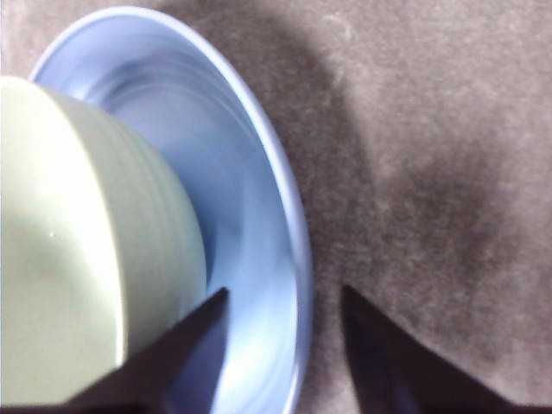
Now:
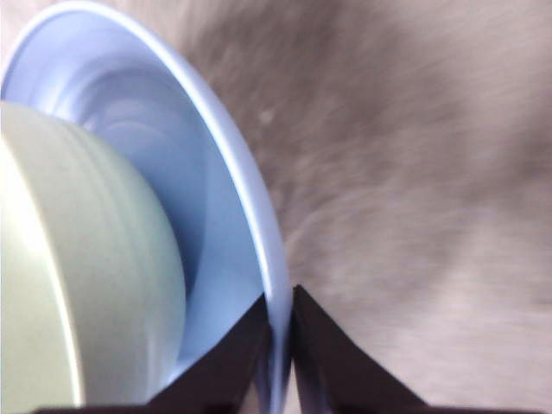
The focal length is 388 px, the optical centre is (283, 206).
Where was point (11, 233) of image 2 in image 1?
out of view
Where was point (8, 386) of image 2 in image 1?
out of view
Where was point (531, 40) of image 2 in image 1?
out of view
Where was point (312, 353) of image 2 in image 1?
on the gripper
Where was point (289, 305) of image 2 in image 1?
on the gripper
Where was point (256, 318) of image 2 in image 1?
on the gripper
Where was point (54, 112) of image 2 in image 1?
out of view
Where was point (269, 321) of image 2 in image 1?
on the gripper
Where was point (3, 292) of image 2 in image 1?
out of view
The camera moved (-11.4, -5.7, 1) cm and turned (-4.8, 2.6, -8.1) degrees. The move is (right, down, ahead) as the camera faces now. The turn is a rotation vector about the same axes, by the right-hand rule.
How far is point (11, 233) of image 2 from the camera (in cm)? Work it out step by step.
Same point in image 1: out of view, so can't triangulate
Estimated depth: about 16.1 cm
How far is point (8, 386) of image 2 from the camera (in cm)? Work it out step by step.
Same point in image 1: out of view, so can't triangulate
Estimated depth: about 14.1 cm
